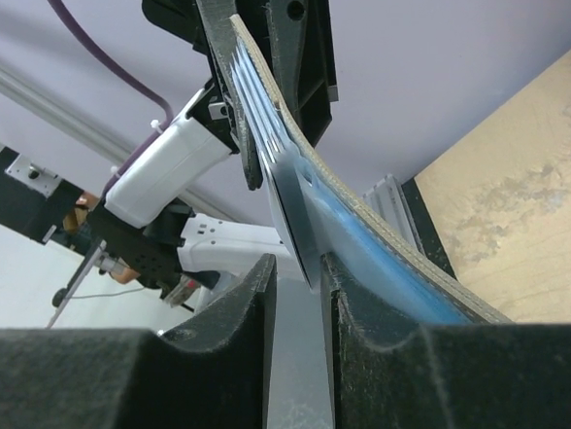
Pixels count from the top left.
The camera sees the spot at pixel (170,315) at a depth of 2904 millimeters.
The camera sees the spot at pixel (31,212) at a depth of 1093 millimeters.
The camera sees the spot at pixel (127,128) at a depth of 705 millimeters.
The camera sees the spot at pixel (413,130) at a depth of 677 millimeters.
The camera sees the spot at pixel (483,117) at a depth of 649 millimeters.
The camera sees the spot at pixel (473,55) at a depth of 586 millimeters.
